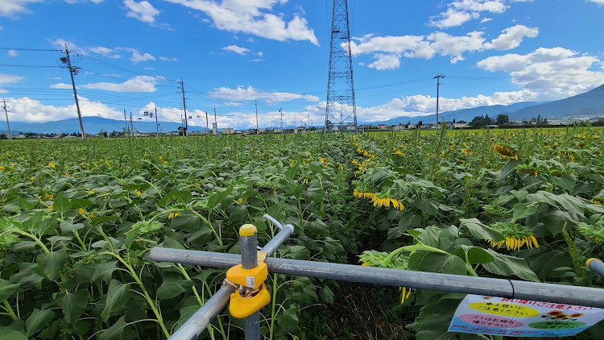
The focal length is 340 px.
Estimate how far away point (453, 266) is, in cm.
110.1
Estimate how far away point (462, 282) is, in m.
0.883
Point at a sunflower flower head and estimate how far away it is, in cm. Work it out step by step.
Pixel: (514, 236)
Opposite edges: (490, 225), (538, 243)
Apparent size = √((538 − 490)² + (243 − 225)²) = 51 px
Real size ≈ 21.8 cm
Distance = focal length × real size / apparent size = 340 × 21.8 / 51 = 145.3 cm
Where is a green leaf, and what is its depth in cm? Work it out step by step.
Pixel: (436, 263)
Opposite edges: (409, 259), (465, 267)
Apparent size = √((465 − 409)² + (267 − 259)²) = 57 px
Real size ≈ 19.2 cm
Distance = focal length × real size / apparent size = 340 × 19.2 / 57 = 114.5 cm
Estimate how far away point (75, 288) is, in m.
1.711
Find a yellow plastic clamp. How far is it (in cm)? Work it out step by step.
Pixel: (248, 275)
Opposite edges: (226, 276), (267, 274)
Apparent size = √((267 − 226)² + (276 − 274)²) = 41 px
Real size ≈ 12.1 cm
Distance = focal length × real size / apparent size = 340 × 12.1 / 41 = 100.3 cm
